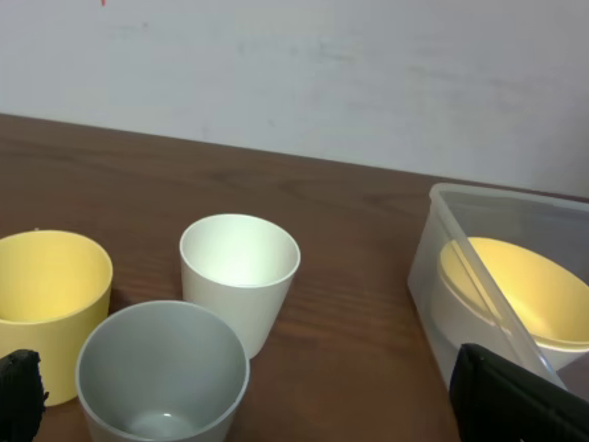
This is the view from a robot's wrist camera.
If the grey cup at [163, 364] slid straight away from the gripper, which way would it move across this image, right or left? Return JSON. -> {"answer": "left"}
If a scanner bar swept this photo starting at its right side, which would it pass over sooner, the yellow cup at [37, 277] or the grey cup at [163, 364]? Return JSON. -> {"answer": "the grey cup"}
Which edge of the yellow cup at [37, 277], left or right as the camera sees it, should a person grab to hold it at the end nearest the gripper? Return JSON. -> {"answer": "right"}
